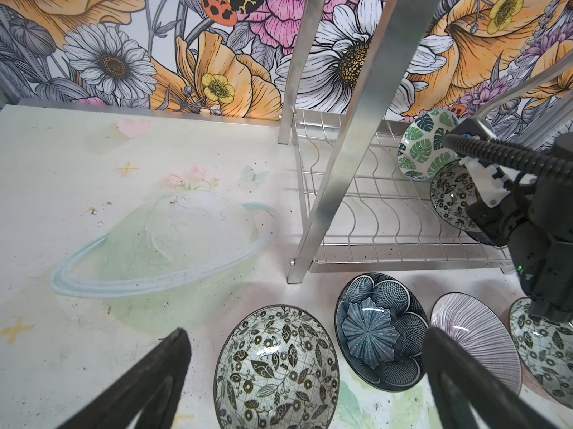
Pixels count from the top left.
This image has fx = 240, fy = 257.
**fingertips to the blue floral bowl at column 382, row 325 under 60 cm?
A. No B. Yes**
B

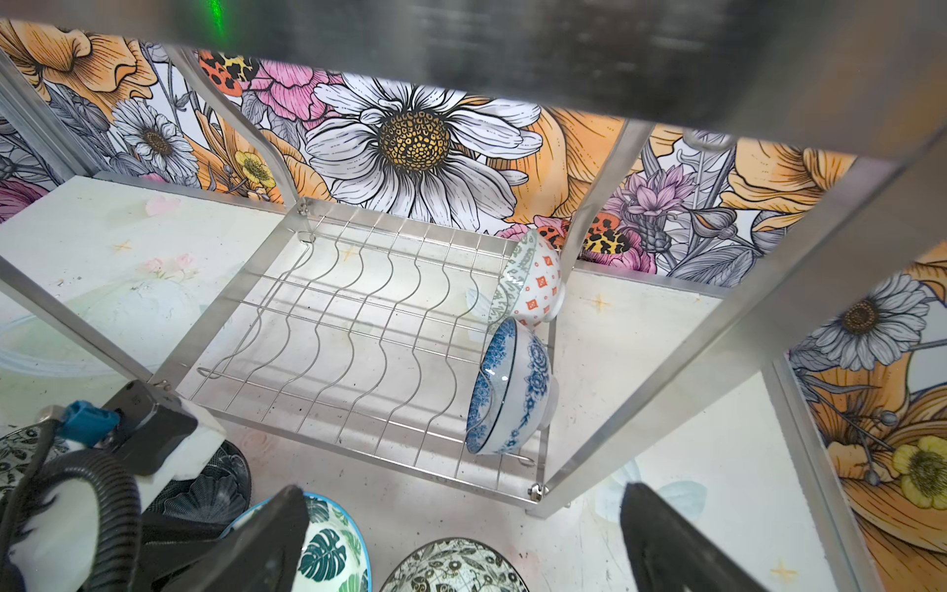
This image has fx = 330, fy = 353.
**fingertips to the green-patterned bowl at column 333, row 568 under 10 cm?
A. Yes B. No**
B

